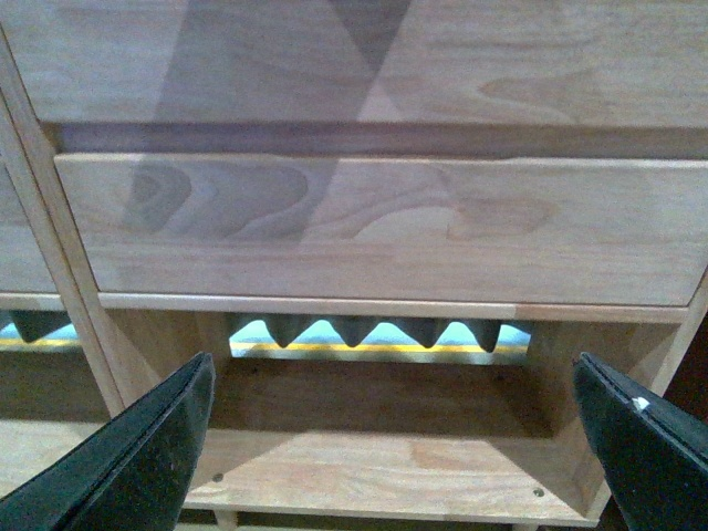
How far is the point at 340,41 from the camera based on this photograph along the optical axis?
29.6 centimetres

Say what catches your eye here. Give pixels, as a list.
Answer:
- yellow strip (365, 346)

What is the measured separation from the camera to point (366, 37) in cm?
29.4

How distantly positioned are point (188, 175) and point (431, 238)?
8.18 inches

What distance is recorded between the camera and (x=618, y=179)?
341 millimetres

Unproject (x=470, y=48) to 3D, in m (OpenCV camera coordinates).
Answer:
(0.079, -0.150, 0.295)

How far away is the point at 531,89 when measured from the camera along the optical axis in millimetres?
308

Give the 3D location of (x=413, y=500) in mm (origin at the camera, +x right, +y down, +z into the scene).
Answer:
(82, 320, 609)

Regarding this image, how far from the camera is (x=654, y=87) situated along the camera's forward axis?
30.4 cm

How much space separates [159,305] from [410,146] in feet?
0.938

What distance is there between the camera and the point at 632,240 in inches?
14.56

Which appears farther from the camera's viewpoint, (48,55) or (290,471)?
(290,471)

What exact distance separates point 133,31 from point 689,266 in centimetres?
48.1

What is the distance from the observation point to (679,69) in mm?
296

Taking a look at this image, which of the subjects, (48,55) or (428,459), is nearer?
(48,55)

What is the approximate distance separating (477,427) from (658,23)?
59.1 cm

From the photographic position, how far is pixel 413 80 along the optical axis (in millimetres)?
309

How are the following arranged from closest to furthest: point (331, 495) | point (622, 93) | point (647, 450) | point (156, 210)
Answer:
point (647, 450)
point (622, 93)
point (156, 210)
point (331, 495)
